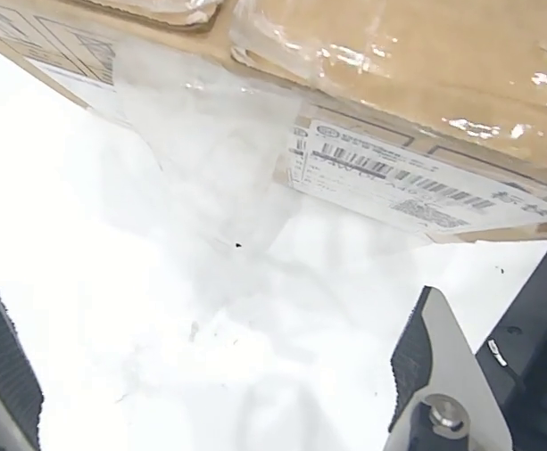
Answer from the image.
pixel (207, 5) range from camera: 9.7 cm
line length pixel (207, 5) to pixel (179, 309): 20.1 cm
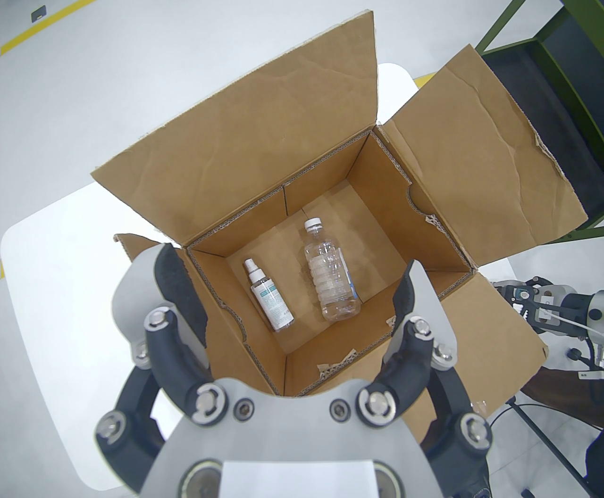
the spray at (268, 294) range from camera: 39.0 cm
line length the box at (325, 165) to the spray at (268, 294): 22.9 cm
